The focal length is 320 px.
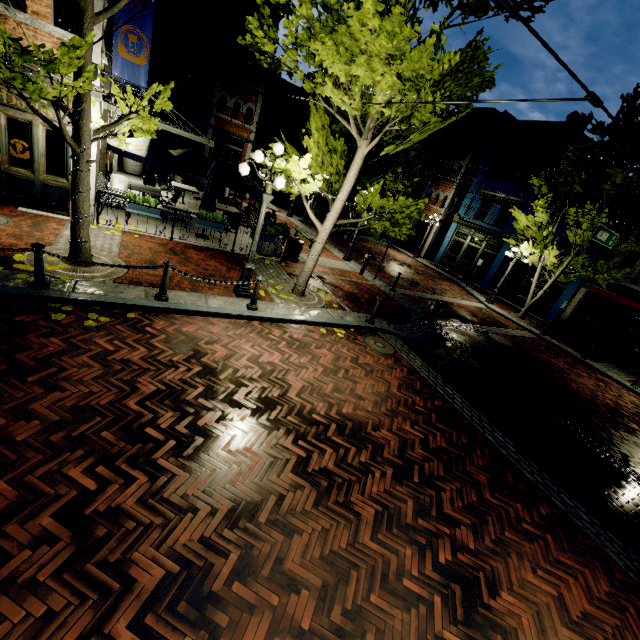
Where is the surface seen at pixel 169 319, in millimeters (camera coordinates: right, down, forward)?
(-3072, -10, 6531)

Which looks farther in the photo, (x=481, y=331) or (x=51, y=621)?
(x=481, y=331)

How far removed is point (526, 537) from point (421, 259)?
2421 centimetres

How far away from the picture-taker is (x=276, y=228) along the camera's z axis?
1198 cm

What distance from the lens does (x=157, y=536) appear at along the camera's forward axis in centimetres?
311

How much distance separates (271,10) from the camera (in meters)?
21.3

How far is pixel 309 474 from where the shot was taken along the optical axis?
14.2 feet

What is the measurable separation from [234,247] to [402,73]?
8026 millimetres

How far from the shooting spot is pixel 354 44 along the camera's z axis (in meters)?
5.62

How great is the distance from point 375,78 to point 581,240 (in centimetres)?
1495

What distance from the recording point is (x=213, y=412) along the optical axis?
4.73m

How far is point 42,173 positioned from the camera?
8562mm

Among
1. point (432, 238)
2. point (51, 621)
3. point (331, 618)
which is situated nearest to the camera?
point (51, 621)

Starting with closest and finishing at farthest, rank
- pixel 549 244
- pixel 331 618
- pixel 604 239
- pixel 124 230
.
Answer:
pixel 331 618 → pixel 124 230 → pixel 604 239 → pixel 549 244

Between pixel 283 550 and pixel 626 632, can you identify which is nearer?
pixel 283 550

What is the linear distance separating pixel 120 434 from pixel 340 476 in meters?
2.90

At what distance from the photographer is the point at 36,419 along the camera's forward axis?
12.3ft

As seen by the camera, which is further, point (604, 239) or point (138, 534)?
point (604, 239)

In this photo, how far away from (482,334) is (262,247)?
9562 mm

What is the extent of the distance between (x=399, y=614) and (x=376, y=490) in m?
1.38

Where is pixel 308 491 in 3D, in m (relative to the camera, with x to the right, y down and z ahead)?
(-0.15, 2.19, 4.09)

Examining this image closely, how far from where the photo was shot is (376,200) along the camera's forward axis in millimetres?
9805

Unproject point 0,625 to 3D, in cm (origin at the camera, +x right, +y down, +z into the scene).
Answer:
(-230, 220, 231)
